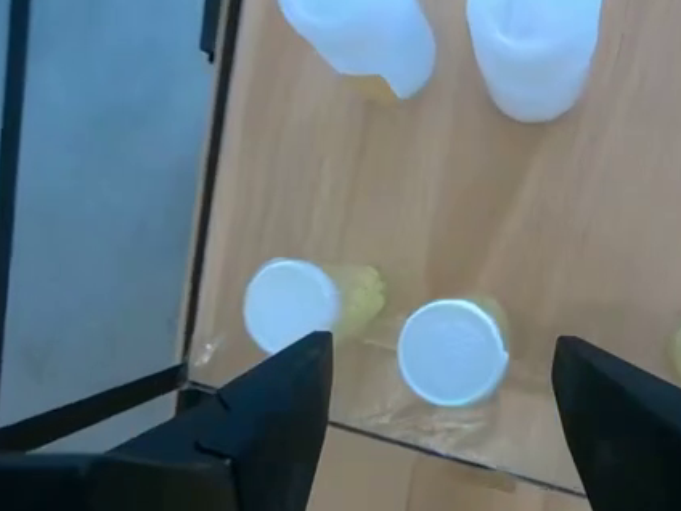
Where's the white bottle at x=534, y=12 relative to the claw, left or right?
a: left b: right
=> b
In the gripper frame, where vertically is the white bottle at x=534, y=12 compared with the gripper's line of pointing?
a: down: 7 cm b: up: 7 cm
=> b
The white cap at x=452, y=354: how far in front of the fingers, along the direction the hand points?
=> 2 cm
